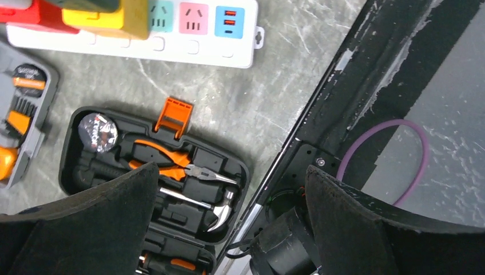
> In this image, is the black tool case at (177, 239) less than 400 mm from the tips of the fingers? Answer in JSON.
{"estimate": true}
